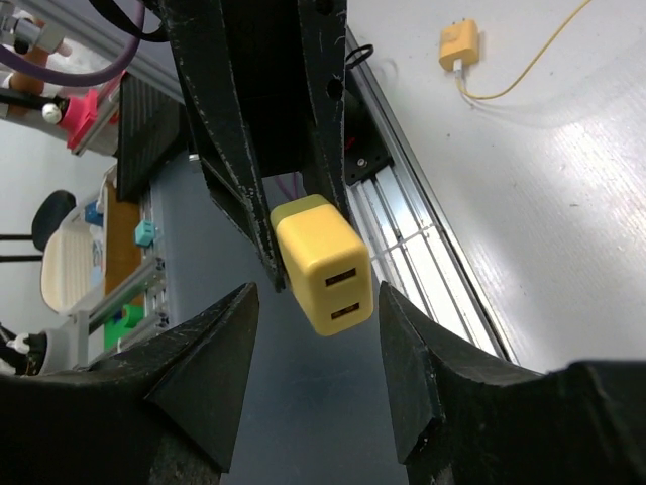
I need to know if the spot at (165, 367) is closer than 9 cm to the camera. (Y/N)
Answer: Y
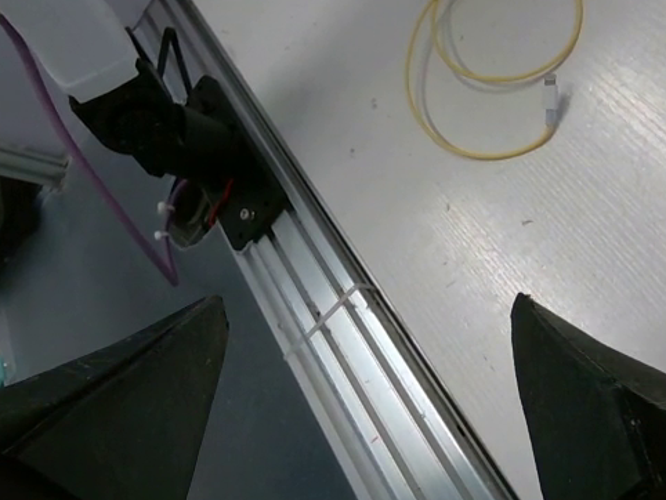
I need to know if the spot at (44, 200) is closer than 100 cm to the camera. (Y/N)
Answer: Y
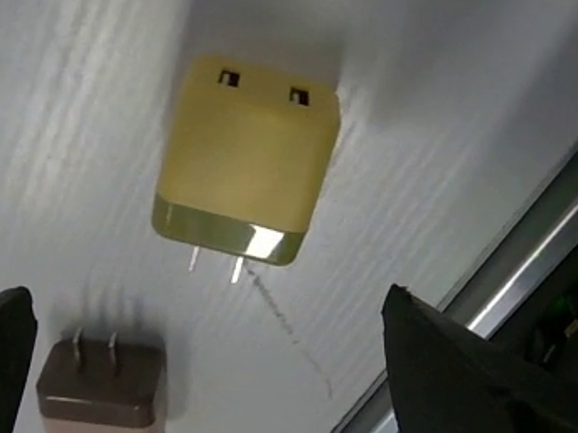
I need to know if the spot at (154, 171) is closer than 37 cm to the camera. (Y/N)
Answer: Y
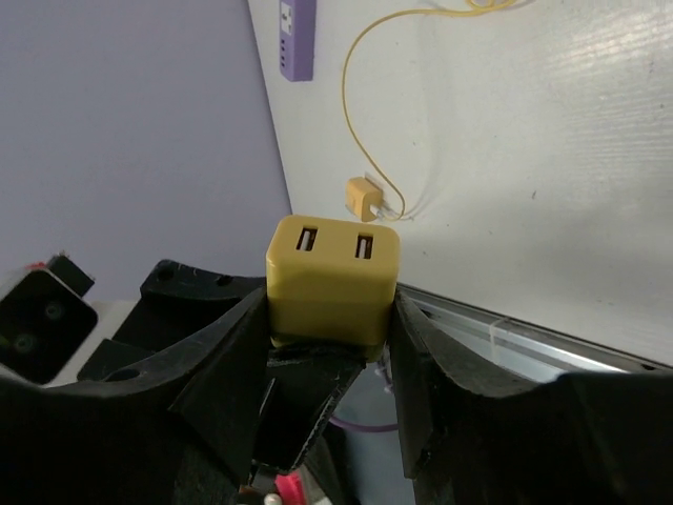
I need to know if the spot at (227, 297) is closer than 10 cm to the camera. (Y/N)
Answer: N
